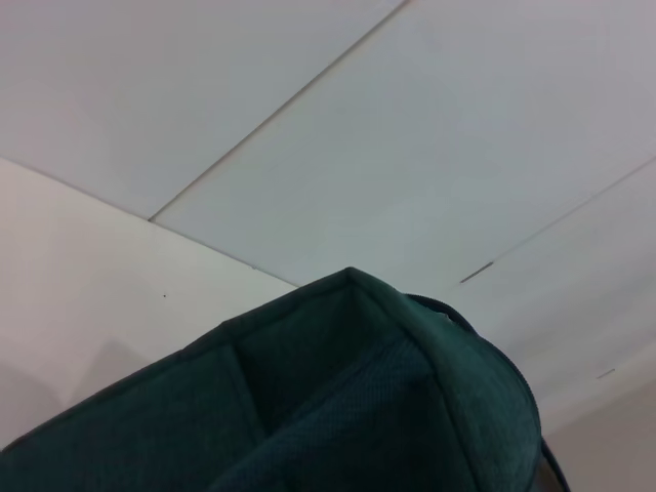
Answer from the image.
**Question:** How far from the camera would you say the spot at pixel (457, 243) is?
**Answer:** 64.5cm.

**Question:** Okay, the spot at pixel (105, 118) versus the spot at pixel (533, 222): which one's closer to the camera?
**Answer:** The spot at pixel (105, 118).

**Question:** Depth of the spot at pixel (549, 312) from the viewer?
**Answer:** 89.1cm.

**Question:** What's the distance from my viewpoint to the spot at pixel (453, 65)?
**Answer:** 44.1cm.

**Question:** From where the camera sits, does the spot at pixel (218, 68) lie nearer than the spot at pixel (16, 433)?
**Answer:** No.

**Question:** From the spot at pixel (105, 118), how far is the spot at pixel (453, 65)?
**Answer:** 23.7cm.

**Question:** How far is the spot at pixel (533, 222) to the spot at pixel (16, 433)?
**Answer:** 53.5cm.

